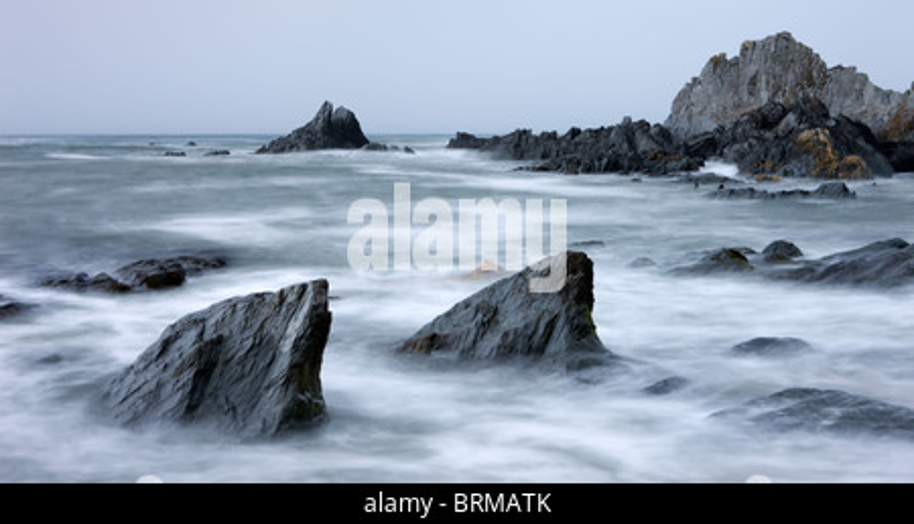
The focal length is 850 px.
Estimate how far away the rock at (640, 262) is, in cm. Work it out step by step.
Opposite edges: (628, 264), (656, 263)
Real size ≈ 36.2 cm
Size in pixels = √((656 - 628)² + (264 - 263)²) = 28 px
Depth = focal length × real size / size in pixels = 850 × 36.2 / 28 = 1098.9 cm
